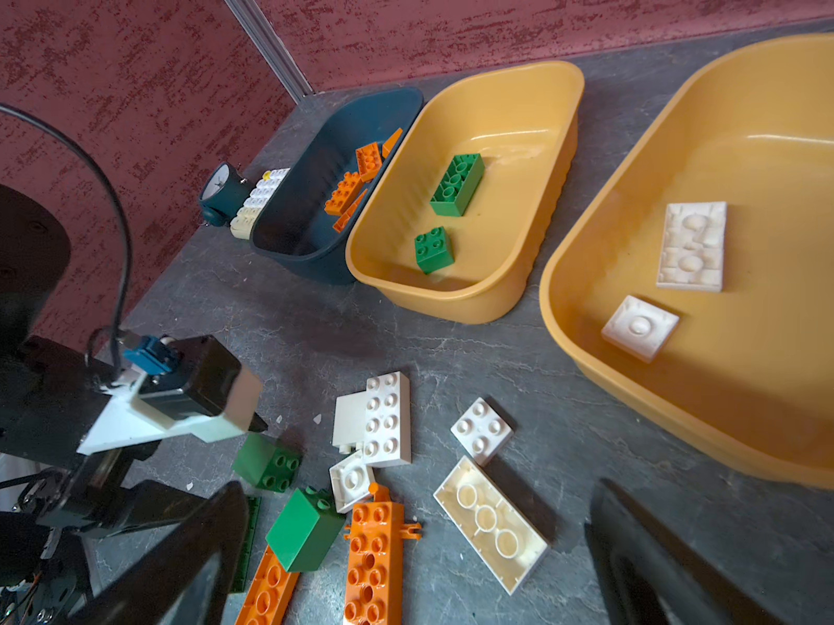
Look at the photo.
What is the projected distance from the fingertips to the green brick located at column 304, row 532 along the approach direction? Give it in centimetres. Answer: ~8.9 cm
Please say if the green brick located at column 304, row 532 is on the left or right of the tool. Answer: left
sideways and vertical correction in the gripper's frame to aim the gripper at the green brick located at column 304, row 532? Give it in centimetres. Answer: 7.5 cm left and 15.2 cm down
